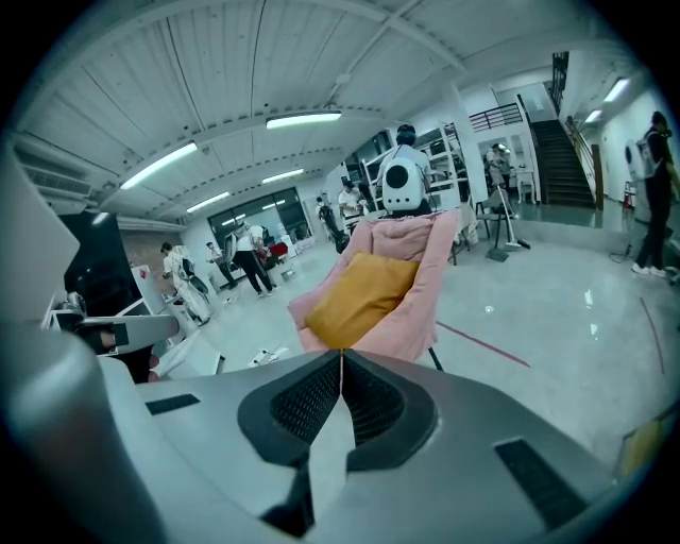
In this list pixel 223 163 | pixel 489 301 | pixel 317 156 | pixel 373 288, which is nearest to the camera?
pixel 373 288

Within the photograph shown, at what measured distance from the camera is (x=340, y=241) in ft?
8.39

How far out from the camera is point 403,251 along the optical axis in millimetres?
730

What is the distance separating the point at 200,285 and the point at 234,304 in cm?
78.9

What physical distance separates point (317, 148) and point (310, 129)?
1.10 metres

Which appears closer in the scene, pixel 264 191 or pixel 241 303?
pixel 241 303

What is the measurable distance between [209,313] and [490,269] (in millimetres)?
4617

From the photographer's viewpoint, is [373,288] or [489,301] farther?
[489,301]

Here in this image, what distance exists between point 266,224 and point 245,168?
2071mm

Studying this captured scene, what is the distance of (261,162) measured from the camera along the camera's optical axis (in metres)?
3.29

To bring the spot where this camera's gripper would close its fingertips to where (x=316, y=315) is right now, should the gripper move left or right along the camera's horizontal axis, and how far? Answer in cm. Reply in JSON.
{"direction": "left", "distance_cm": 11.8}

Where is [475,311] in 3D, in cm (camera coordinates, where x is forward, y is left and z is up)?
(105.0, -105.4, -32.0)

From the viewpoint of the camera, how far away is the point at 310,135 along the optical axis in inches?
115.12

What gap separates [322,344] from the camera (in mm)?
700

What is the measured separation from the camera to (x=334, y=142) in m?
3.68

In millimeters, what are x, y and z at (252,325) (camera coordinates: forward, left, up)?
(1956, 1223, -731)

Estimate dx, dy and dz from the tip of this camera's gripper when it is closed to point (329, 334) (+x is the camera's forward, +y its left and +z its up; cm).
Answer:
(54.1, 4.7, -20.9)

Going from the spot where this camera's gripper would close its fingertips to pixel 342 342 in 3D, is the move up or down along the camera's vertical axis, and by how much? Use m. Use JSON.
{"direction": "down", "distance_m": 0.223}

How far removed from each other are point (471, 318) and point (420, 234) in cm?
90.7

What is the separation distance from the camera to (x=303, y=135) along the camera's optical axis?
9.222 ft

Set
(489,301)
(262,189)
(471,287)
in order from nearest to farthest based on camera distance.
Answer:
1. (489,301)
2. (471,287)
3. (262,189)

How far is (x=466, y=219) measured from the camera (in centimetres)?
170.0

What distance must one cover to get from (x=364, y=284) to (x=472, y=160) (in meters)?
2.90

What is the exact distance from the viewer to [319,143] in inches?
136.90

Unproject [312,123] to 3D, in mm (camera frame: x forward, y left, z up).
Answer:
(2473, 586, 2898)

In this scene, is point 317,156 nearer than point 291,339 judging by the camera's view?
No

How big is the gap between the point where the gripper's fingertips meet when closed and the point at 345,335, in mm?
527
